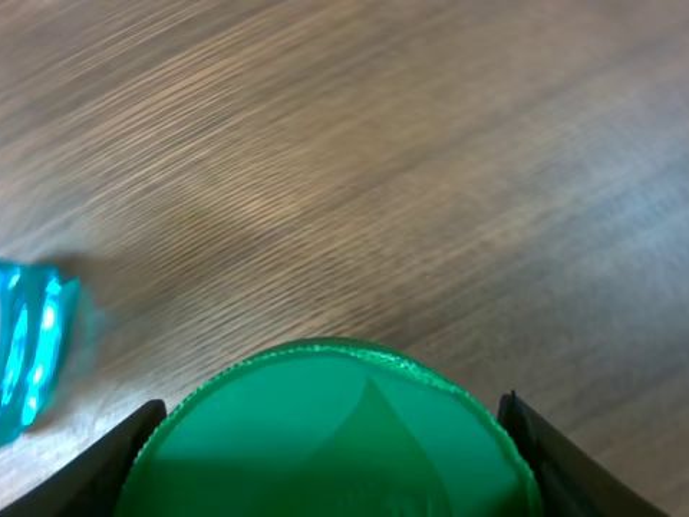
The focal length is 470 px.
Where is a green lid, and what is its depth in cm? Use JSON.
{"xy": [329, 430], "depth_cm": 7.0}
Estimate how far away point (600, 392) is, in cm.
20.1
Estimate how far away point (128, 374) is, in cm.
20.3
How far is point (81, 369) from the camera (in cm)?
20.4
